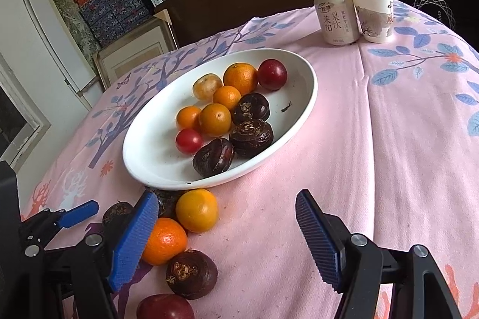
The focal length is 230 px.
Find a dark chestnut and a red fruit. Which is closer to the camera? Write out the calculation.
Dark chestnut: pixel (191, 275), depth ~ 14.5 cm
Red fruit: pixel (271, 72), depth ~ 27.1 cm
Comparison: 14.5 < 27.1
Closer: dark chestnut
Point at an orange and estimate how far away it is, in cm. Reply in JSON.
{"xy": [166, 241], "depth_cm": 16.2}
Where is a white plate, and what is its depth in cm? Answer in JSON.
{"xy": [153, 161], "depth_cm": 27.4}
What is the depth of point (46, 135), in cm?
107.0
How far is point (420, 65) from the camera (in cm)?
20.4
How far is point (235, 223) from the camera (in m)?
0.189
